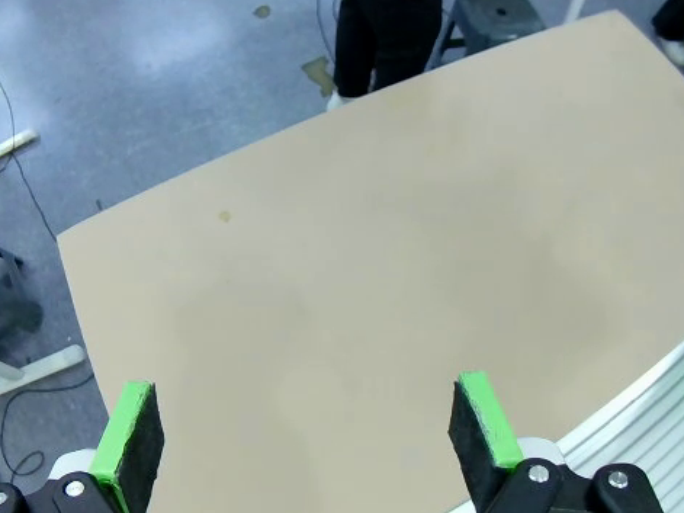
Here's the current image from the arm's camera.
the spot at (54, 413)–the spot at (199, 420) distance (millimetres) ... 1148
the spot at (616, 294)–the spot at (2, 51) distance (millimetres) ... 2790
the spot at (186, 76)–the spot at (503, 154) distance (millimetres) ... 1617
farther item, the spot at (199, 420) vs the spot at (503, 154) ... spot at (503, 154)
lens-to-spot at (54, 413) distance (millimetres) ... 1469
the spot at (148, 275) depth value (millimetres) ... 718
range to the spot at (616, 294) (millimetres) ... 706
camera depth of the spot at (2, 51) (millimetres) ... 2146
